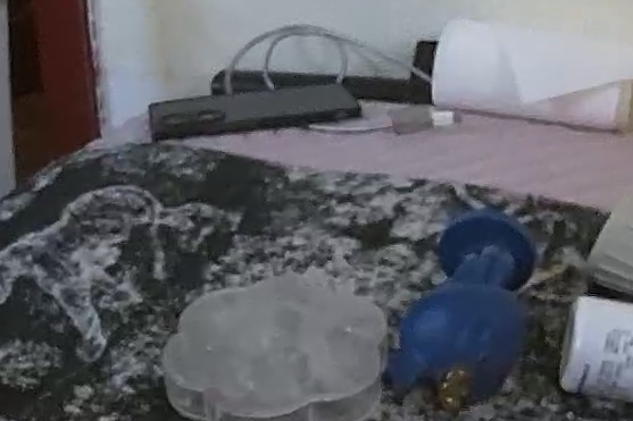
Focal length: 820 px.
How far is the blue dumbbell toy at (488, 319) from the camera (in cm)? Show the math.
Physical span ≈ 4.6 cm
Opposite edges: (430, 293), (526, 337)
Span in the image = √((526 − 430)² + (337 − 293)²) = 106 px
Depth = focal length × physical span ÷ span in the image = 820 × 4.6 ÷ 106 = 35.6 cm
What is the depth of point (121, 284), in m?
0.431
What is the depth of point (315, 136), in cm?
59.5
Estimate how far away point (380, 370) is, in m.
0.347
